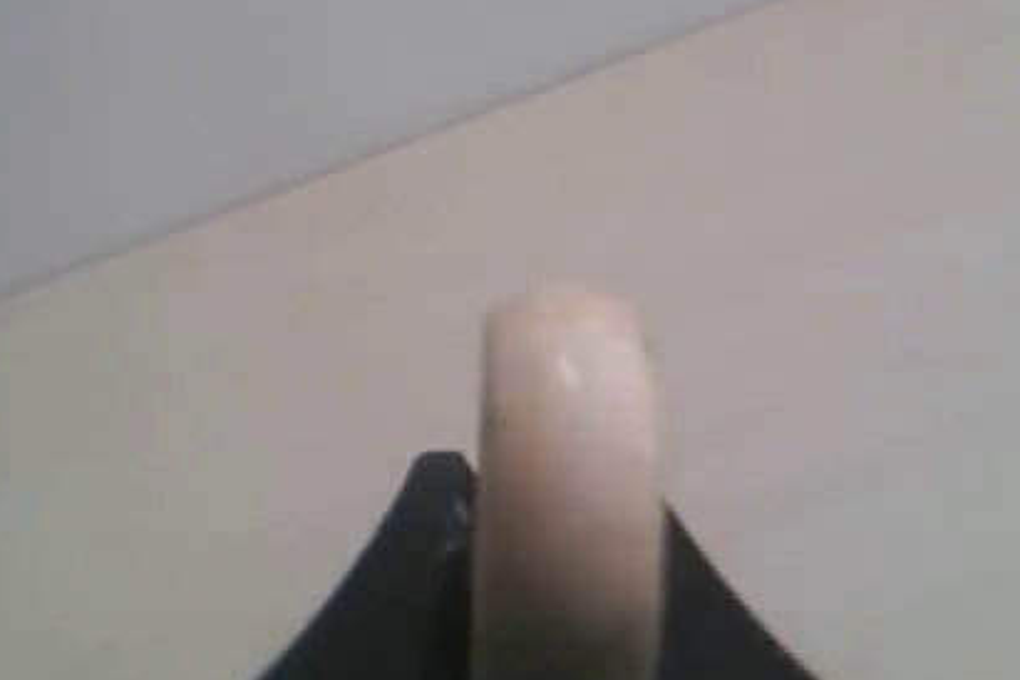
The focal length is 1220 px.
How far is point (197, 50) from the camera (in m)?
0.443
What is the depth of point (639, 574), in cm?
8.1
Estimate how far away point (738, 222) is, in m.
0.397
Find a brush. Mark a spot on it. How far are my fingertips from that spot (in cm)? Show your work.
Where the fingertips would meet: at (516, 530), depth ≈ 12.0 cm
Brush: at (572, 390), depth ≈ 8.0 cm
Ahead = object depth - fingertip depth = 8.0 - 12.0 = -4.0 cm
Right of the fingertips ≈ 0.4 cm
Down from the fingertips ≈ -2.0 cm
Total distance = √(ahead² + right² + down²) = √((-4.0)² + 0.4² + (-2.0)²) = 4.5 cm
